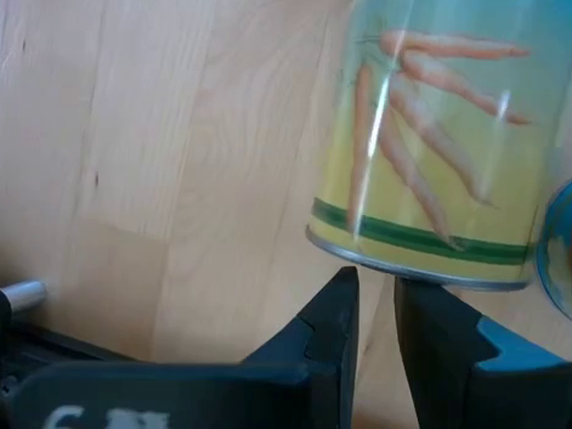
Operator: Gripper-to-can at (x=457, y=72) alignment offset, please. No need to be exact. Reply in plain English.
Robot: Needs 16mm right and 55mm up to point at the can at (x=457, y=72).
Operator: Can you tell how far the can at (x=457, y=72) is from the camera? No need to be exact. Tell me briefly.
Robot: Close to 83mm.
